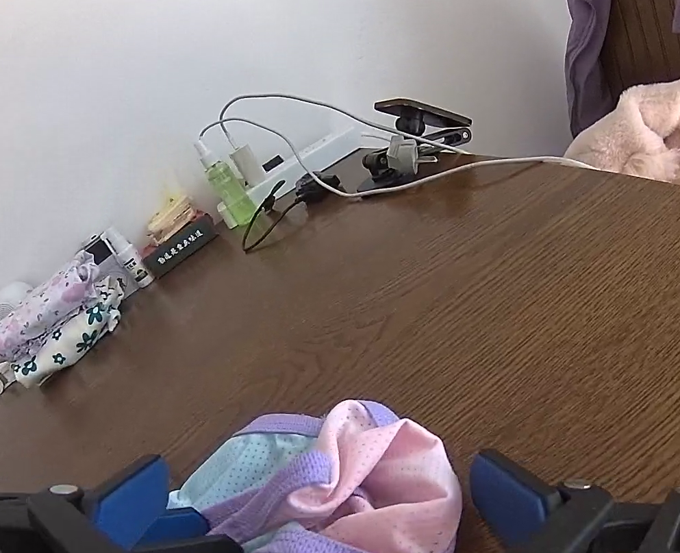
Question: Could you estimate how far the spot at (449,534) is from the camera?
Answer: 12.8 cm

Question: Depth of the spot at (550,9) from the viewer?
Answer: 83.7 cm

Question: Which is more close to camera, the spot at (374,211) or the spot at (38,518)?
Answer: the spot at (38,518)

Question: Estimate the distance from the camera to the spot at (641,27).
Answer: 54.5 cm

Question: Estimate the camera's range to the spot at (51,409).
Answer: 45.5 cm

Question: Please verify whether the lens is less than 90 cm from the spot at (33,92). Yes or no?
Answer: yes

